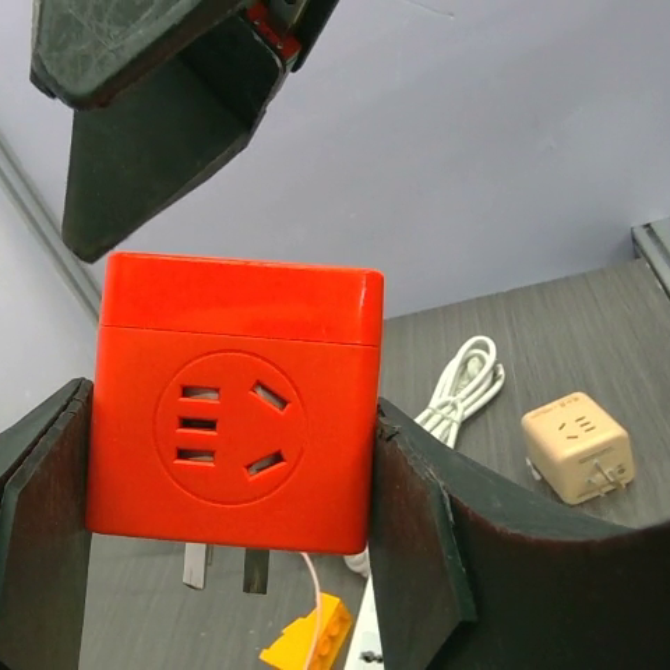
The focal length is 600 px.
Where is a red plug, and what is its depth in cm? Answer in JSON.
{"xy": [231, 440], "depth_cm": 12.1}
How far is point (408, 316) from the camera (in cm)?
77.3
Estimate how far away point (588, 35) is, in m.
0.610
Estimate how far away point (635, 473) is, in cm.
46.4
